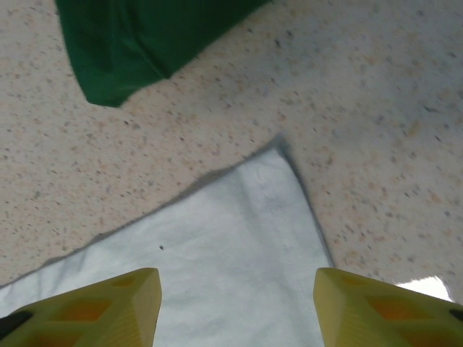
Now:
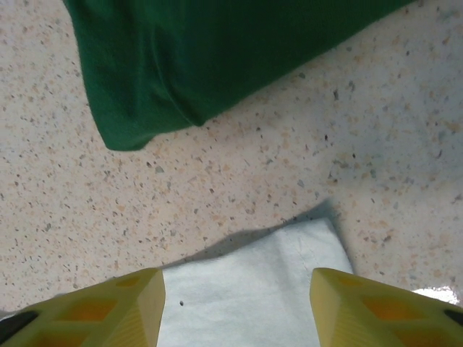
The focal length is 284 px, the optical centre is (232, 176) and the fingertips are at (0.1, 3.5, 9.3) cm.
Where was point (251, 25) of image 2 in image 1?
out of view
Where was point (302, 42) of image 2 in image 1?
out of view
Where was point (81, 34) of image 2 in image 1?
[61, 4]
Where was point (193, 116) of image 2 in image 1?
[162, 68]
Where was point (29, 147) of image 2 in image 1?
[17, 121]
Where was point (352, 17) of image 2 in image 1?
out of view
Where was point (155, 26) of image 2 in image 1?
out of view
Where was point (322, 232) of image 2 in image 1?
[276, 160]
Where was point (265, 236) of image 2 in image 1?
[229, 172]
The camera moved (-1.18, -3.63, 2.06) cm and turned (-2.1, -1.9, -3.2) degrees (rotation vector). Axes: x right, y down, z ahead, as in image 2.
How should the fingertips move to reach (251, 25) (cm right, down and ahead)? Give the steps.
Match in image 1: out of view, so can't triangulate
Estimated depth ≈ 9.9 cm
Right of the camera = (x − centre x) × depth / focal length = (251 − 232) × 9.9 / 284 = 0.7 cm
Down from the camera = (y − centre y) × depth / focal length = (25 − 176) × 9.9 / 284 = -5.3 cm
From the fingertips = (right, down, depth) − fingertips = (0.7, -5.3, 9.9) − (0.1, 3.5, 9.3) = (0.6, -8.8, 0.6) cm
If I closed now, would that point be between the fingertips? no
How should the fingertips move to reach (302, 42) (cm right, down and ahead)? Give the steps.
Match in image 1: out of view, so can't triangulate
Estimated depth ≈ 9.9 cm
Right of the camera = (x − centre x) × depth / focal length = (302 − 232) × 9.9 / 284 = 2.4 cm
Down from the camera = (y − centre y) × depth / focal length = (42 − 176) × 9.9 / 284 = -4.7 cm
From the fingertips = (right, down, depth) − fingertips = (2.4, -4.7, 9.9) − (0.1, 3.5, 9.3) = (2.3, -8.2, 0.6) cm
If I closed now, would that point be between the fingertips? no
